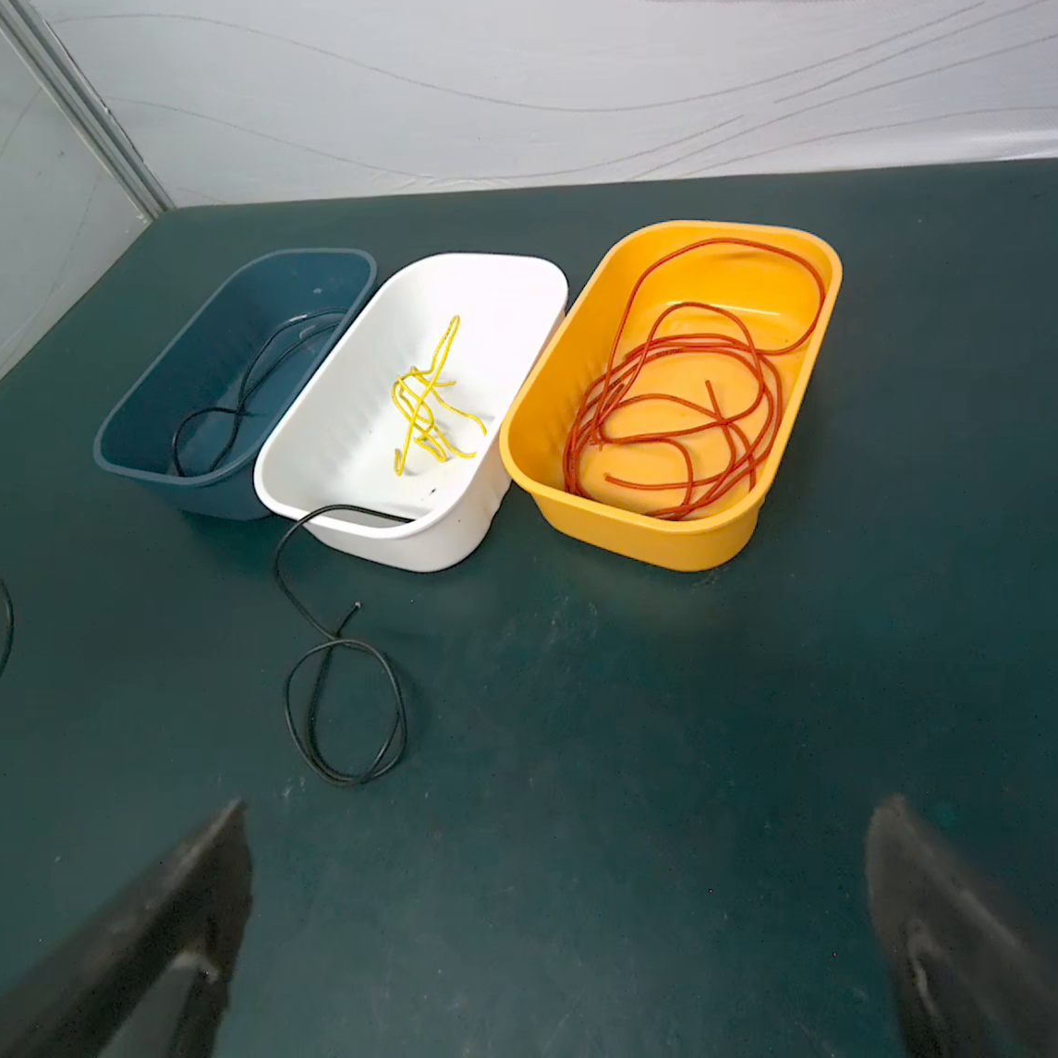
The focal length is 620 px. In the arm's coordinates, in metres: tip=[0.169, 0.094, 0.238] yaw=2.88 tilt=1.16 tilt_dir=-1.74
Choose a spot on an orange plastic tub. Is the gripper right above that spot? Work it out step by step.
Orange plastic tub: at (740, 278)
Spot straight below the gripper: (669, 958)
Gap right in the image: about 0.102 m
Gap up in the image: about 0.380 m
Image right, in the arm's axes = (cos(yaw), sin(yaw)) = (cos(2.88), sin(2.88)) = (-0.966, 0.259)
Image up, in the arm's axes = (-sin(yaw), cos(yaw)) = (-0.259, -0.966)
Move = gap right * image right + gap up * image up = 0.102 * (-0.966, 0.259) + 0.380 * (-0.259, -0.966) = (-0.197, -0.341) m
New position = tip + move = (0.169, 0.094) + (-0.197, -0.341) = (-0.028, -0.247) m
Distance to move = sqrt((-0.197)^2 + (-0.341)^2) = 0.394 m
Lined up (within 0.02 m)? 0.394 >= 0.02, so no
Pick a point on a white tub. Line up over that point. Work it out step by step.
White tub: at (339, 431)
Spot straight below the gripper: (669, 958)
Gap right in the image: about -0.209 m
Gap up in the image: about 0.309 m
Image right, in the arm's axes = (cos(yaw), sin(yaw)) = (cos(2.88), sin(2.88)) = (-0.966, 0.259)
Image up, in the arm's axes = (-sin(yaw), cos(yaw)) = (-0.259, -0.966)
Move = gap right * image right + gap up * image up = -0.209 * (-0.966, 0.259) + 0.309 * (-0.259, -0.966) = (0.122, -0.353) m
New position = tip + move = (0.169, 0.094) + (0.122, -0.353) = (0.291, -0.259) m
Distance to move = sqrt(0.122^2 + (-0.353)^2) = 0.373 m
Lined up already (within 0.02 m)? 0.373 >= 0.02, so no
